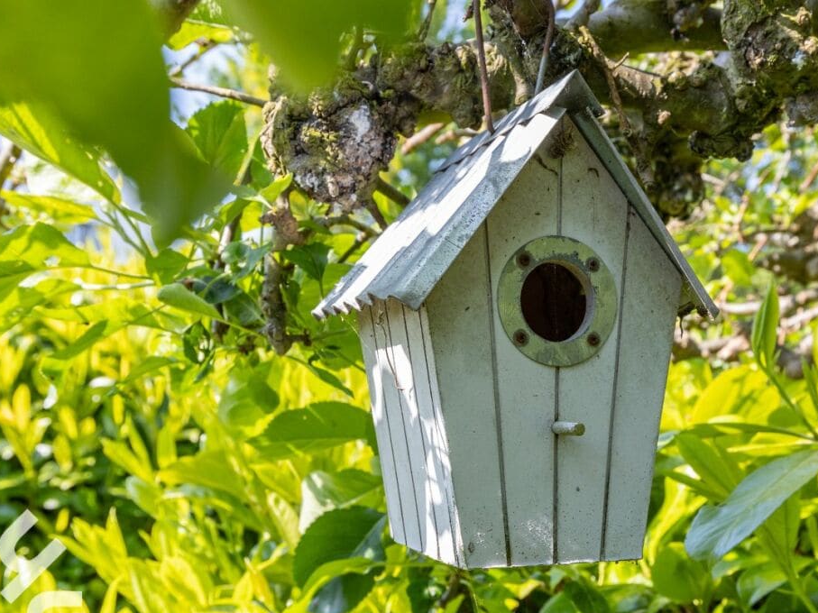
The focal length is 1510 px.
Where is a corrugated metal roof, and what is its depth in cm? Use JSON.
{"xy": [478, 195], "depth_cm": 71.3}
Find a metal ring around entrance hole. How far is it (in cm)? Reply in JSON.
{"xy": [592, 291], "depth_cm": 76.2}
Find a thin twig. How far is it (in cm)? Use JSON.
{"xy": [218, 92], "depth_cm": 87.1}
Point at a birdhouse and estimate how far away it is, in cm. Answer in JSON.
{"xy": [521, 345], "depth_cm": 74.8}
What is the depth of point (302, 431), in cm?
89.9
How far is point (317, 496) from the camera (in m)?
0.997
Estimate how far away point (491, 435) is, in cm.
74.6
